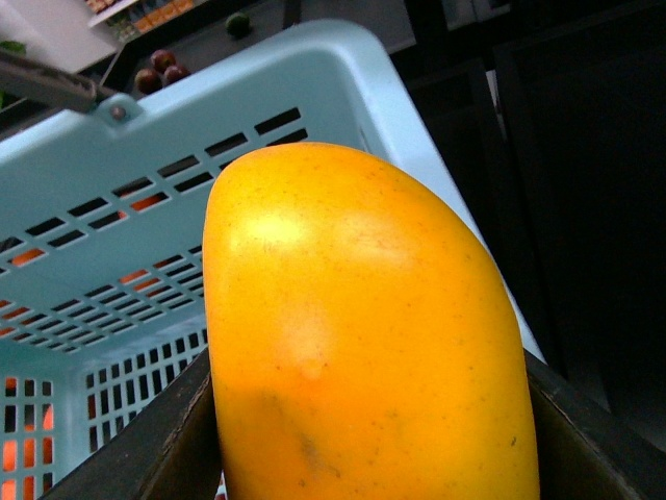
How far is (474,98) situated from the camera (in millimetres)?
637

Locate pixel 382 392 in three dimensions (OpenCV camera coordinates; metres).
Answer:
(0.007, 0.020, 0.061)

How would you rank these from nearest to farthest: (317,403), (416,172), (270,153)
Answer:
(317,403) → (270,153) → (416,172)

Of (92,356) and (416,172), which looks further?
(92,356)

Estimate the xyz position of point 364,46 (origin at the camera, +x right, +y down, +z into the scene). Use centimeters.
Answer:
(1.4, -9.4, 18.6)

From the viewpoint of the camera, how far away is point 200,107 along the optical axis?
20.1cm

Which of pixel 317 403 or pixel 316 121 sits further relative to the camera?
pixel 316 121

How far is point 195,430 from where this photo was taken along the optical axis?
74mm

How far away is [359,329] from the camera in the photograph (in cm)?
6.3

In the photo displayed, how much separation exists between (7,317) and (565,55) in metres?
0.753

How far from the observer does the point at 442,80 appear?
67.0cm

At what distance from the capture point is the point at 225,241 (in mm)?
72

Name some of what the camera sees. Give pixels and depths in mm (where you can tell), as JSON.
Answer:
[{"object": "small dark green fruit", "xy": [237, 23]}, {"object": "yellow-orange mango", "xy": [354, 333], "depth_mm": 63}]

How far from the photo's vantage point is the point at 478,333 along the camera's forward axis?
0.066 meters

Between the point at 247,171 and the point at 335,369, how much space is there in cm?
4.1

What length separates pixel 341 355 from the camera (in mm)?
62

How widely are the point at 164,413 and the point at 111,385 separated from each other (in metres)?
0.344

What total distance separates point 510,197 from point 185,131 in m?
0.434
